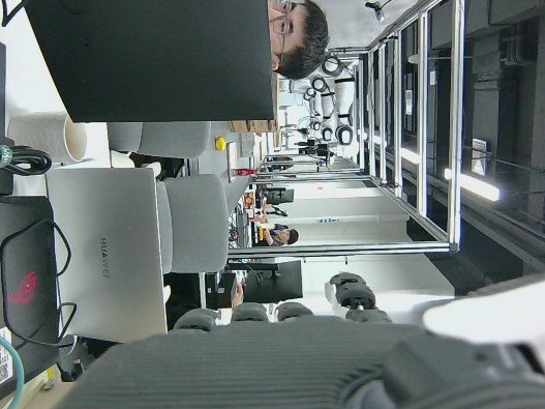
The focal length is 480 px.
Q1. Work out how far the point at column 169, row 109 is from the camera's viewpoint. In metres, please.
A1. 0.713

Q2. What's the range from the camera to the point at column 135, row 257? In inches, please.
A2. 32.0

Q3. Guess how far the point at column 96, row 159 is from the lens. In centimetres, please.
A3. 98.0

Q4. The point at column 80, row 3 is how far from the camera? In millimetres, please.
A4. 615

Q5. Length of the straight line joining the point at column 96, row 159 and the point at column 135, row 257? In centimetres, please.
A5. 27.8

